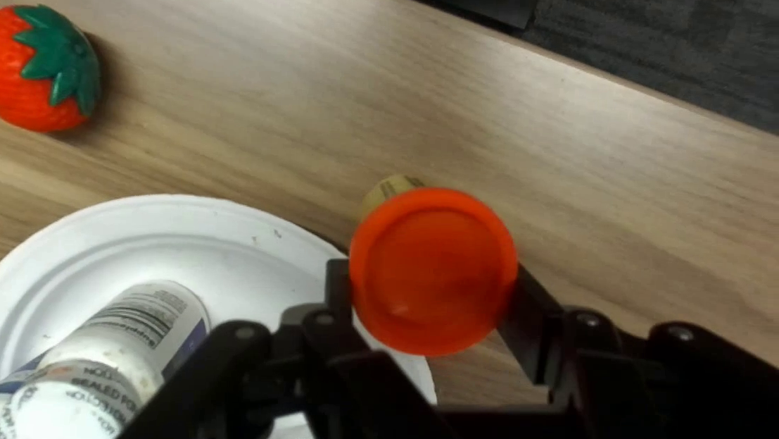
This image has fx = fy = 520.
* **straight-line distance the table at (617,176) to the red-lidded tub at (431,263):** 11.3 centimetres
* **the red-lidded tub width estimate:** 4.9 centimetres
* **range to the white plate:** 21.4 centimetres
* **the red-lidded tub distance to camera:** 15.3 centimetres
